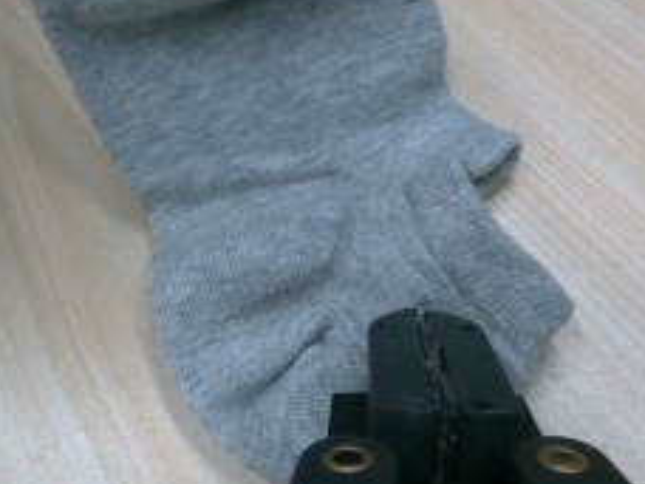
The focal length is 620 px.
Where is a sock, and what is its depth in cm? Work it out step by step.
Pixel: (312, 165)
Edge pixels: (153, 235), (471, 116)
Span in the image = √((471 − 153)² + (235 − 116)²) = 340 px
True span ≈ 7.3 cm
Distance from the camera = focal length × true span / span in the image = 620 × 7.3 / 340 = 13.3 cm
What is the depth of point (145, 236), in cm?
13.4
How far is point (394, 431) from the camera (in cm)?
7.5
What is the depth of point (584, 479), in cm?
6.6
